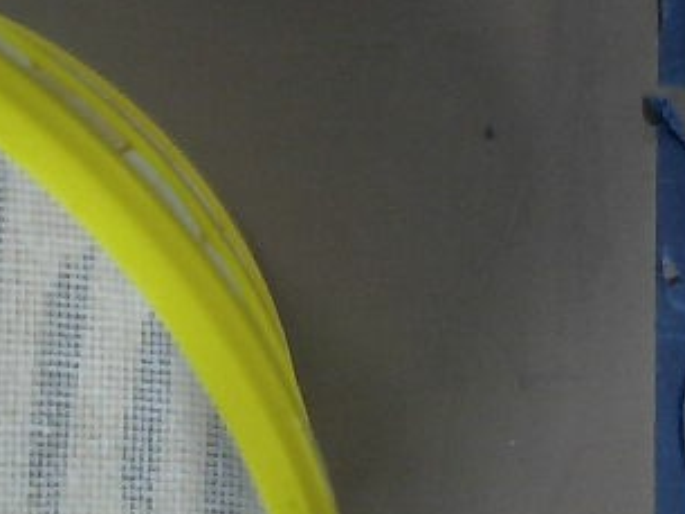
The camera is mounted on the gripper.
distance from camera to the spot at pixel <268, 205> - 23.7 cm
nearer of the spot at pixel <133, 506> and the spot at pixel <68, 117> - The spot at pixel <68, 117>
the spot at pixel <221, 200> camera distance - 23.6 cm
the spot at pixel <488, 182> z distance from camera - 24.2 cm
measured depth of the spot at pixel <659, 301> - 25.1 cm
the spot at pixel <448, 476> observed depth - 25.2 cm
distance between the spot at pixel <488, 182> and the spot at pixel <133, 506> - 12.3 cm
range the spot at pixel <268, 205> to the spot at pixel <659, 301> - 9.4 cm
